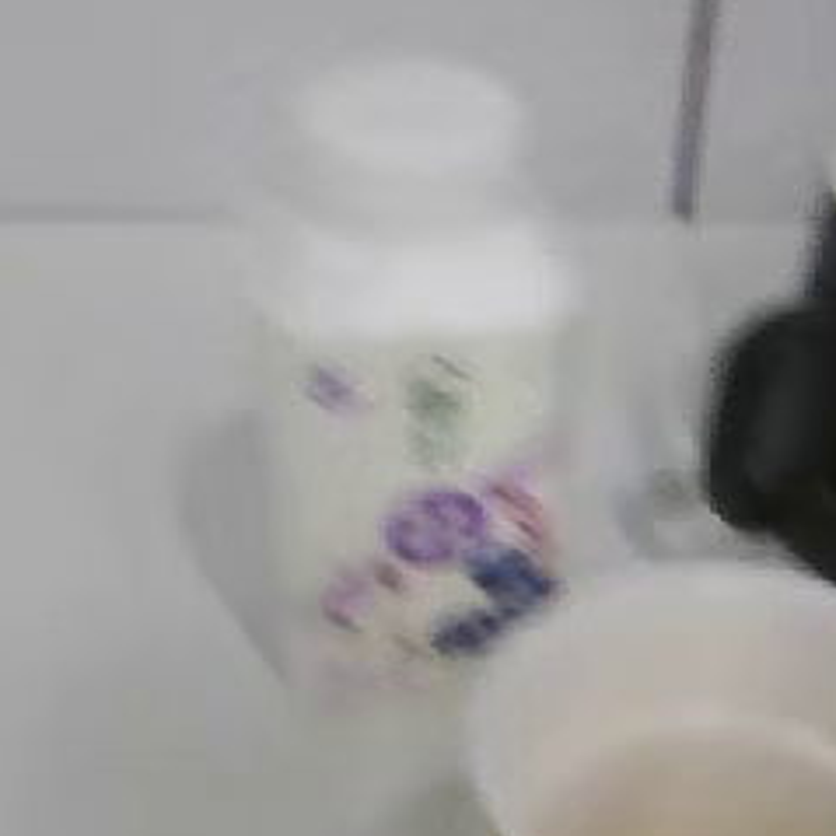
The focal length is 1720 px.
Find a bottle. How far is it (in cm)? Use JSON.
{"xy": [411, 285], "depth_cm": 29.0}
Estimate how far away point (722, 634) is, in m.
0.26
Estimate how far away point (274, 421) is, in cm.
30.4
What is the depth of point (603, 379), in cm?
43.6
